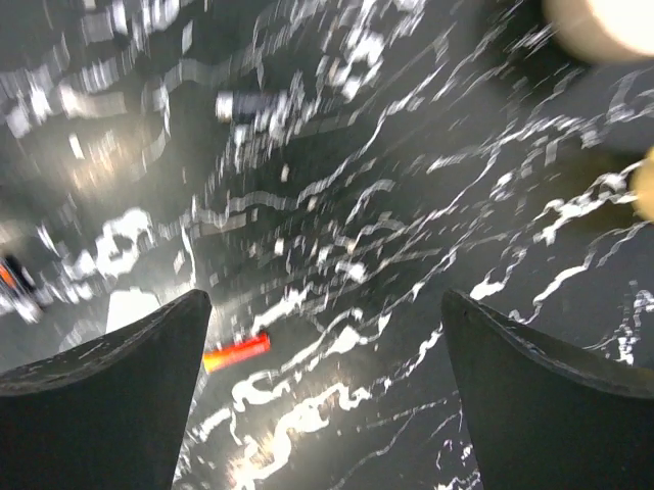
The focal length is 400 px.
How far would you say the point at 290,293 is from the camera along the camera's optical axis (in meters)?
0.271

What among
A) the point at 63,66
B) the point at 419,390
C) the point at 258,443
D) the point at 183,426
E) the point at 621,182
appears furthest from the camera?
the point at 621,182

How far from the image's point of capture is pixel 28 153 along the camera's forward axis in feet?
0.768

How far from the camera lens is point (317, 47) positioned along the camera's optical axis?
263 mm

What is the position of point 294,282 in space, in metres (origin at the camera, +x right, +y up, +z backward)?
(-0.024, -0.022, -0.271)

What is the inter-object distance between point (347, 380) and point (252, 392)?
6.6 cm

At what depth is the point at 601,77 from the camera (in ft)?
1.010

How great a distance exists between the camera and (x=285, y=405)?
27.5 cm

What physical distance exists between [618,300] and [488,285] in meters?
0.121

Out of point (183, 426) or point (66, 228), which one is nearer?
point (183, 426)

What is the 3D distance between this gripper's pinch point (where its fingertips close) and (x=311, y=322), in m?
0.130

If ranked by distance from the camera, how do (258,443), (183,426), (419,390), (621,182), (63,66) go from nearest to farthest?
(183,426)
(63,66)
(258,443)
(419,390)
(621,182)

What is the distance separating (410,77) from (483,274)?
0.152m

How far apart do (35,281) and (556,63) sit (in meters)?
0.389

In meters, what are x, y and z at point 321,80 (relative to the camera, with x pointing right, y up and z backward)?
(-0.006, 0.112, -0.265)

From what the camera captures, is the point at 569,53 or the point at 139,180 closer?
the point at 139,180

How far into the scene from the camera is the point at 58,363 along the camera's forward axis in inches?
3.15

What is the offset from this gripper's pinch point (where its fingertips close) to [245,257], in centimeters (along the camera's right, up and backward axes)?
(-5.4, 1.4, -11.4)

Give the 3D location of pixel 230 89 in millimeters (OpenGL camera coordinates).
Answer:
(-64, 102, -254)

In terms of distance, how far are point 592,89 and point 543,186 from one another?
3.40 inches

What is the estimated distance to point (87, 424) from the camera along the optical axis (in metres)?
0.073

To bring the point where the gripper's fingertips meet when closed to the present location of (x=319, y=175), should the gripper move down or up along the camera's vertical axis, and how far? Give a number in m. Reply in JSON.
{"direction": "up", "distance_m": 0.069}

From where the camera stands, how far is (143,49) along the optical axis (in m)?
0.242

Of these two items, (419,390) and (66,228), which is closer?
(66,228)

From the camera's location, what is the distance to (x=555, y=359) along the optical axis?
0.082 metres

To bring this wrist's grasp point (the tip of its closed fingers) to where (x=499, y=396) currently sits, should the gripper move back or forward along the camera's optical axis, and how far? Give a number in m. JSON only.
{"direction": "back", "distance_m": 0.049}

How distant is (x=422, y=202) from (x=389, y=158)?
39mm
